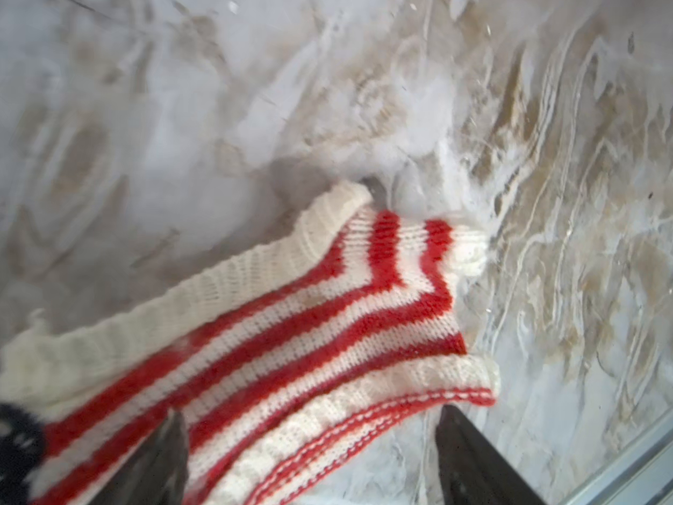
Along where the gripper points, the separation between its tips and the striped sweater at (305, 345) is 0.03 metres.
